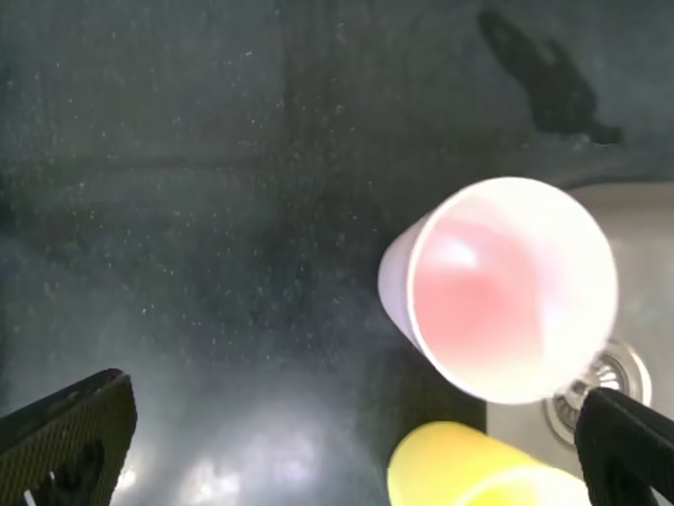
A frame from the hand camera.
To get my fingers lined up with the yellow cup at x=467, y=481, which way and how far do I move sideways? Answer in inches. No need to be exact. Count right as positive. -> 2
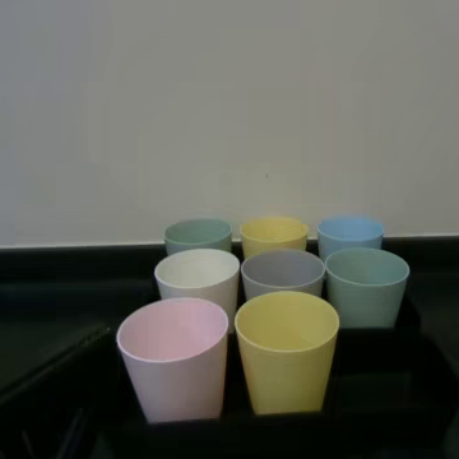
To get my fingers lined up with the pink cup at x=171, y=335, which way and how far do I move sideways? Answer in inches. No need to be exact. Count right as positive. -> -4
